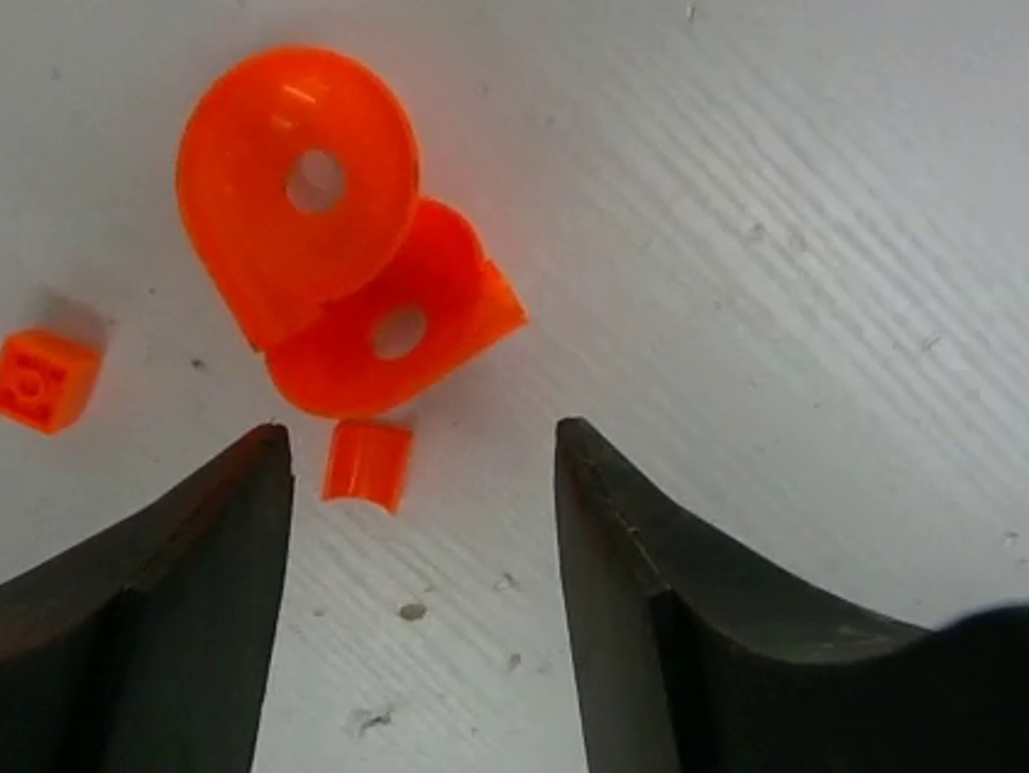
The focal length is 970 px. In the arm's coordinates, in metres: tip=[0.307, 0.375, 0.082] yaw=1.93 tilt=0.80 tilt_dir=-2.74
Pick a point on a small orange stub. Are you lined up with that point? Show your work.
Small orange stub: pixel (367, 461)
Going straight down, the gripper lands at: (444, 390)
Gap right in the picture ~ -0.016 m
Gap up in the picture ~ -0.013 m
Picture right, in the arm's axes = (cos(yaw), sin(yaw)) = (cos(1.93), sin(1.93)) = (-0.352, 0.936)
Picture up, in the arm's axes = (-sin(yaw), cos(yaw)) = (-0.936, -0.352)
Move = gap right * picture right + gap up * picture up = -0.016 * (-0.352, 0.936) + (-0.013) * (-0.936, -0.352) = (0.018, -0.010) m
Target = tip + move = (0.307, 0.375) + (0.018, -0.010) = (0.325, 0.365) m
Length of the move = sqrt(0.018**2 + (-0.010)**2) = 0.021 m
Lined up (within 0.02 m)? 0.021 >= 0.02, so no
